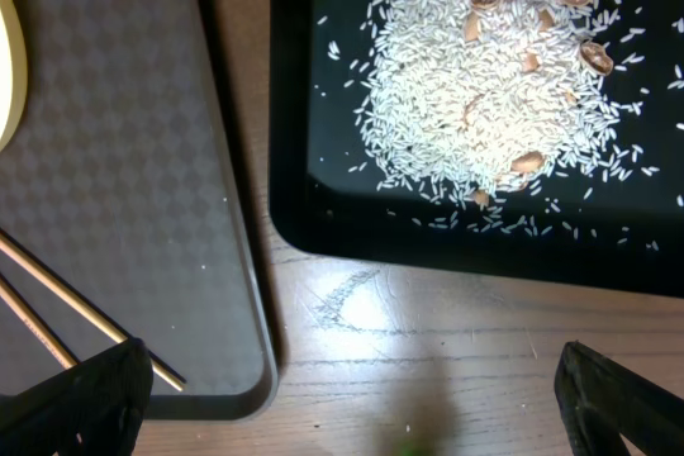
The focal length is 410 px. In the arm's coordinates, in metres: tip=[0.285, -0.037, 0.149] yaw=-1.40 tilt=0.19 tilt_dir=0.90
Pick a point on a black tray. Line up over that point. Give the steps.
Black tray: pixel (331, 217)
Spot straight below the gripper: (384, 209)
Offset right in the picture ≈ -0.034 m
Offset up in the picture ≈ -0.006 m
Picture right, in the arm's axes = (cos(yaw), sin(yaw)) = (cos(-1.40), sin(-1.40)) = (0.170, -0.985)
Picture up, in the arm's axes = (-sin(yaw), cos(yaw)) = (0.985, 0.170)
Move = offset right · picture right + offset up · picture up = -0.034 · (0.170, -0.985) + (-0.006) · (0.985, 0.170) = (-0.012, 0.032) m
Goal = tip + move = (0.285, -0.037) + (-0.012, 0.032) = (0.273, -0.005) m
Distance to move = √((-0.012)² + 0.032²) = 0.034 m
Lined up before moving (within 0.02 m)? 0.034 ≥ 0.02, so no
